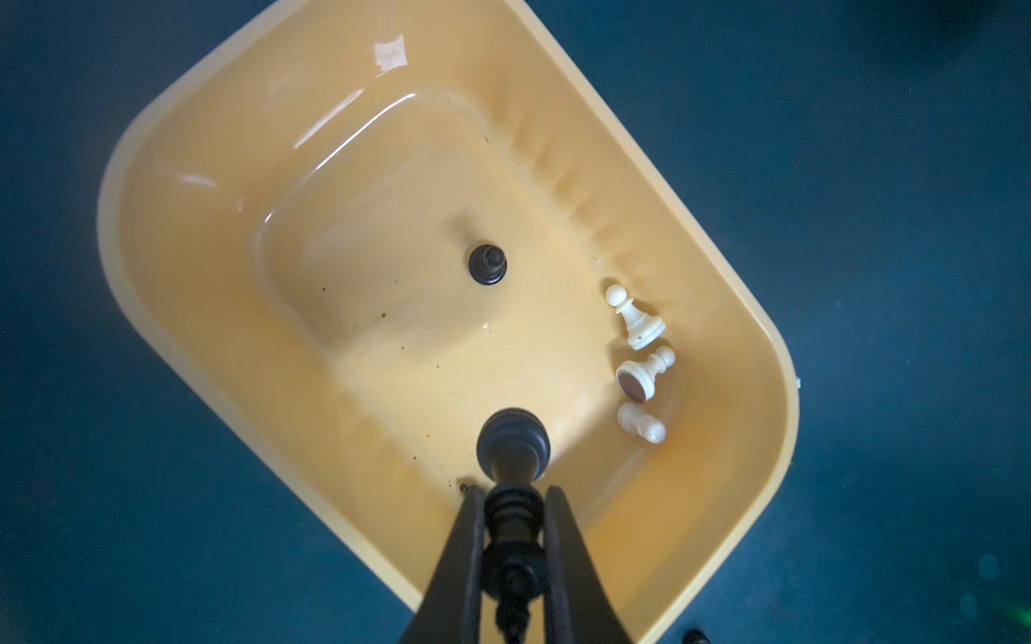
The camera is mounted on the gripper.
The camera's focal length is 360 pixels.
Question: Determine the physical width of the dark pawn at <488, 265>.
Answer: That'd be about 1.9 cm.

Question: I'm wondering how far the dark pawn at <488, 265> is from the box at <391, 167>.
Answer: Roughly 6.6 cm.

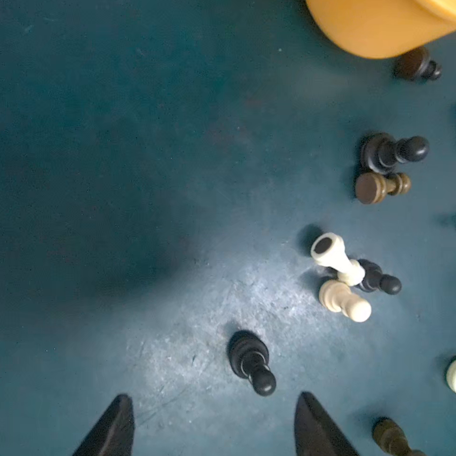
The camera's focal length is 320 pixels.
Question: Determine the physical width of the black pawn at <252, 361>.
Answer: That'd be about 1.9 cm.

